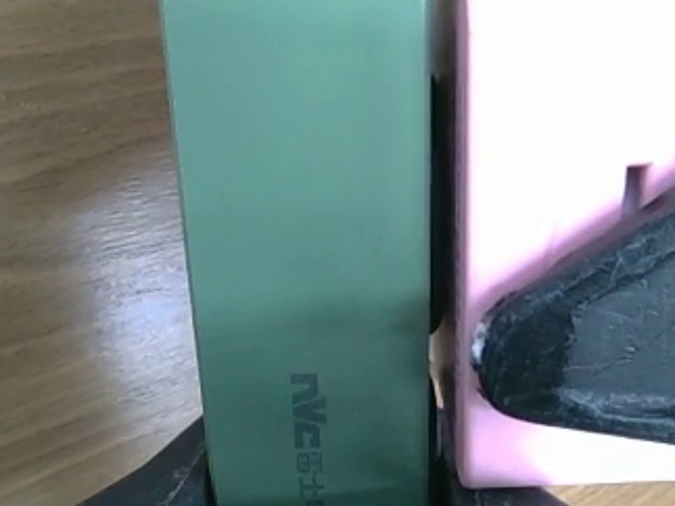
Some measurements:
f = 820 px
est. distance point (63, 297) to point (621, 51) (inches) ... 5
line length the green power strip @ (308, 235) to point (425, 387) (inches) ... 1
measured depth of the green power strip @ (308, 235) (inches) ... 4
Euclidean distance point (210, 306) to point (630, 103) (inches) ... 2
camera-to-point (425, 387) distance (inches) ... 4
Euclidean distance point (285, 369) to point (630, 17) (inches) ... 2
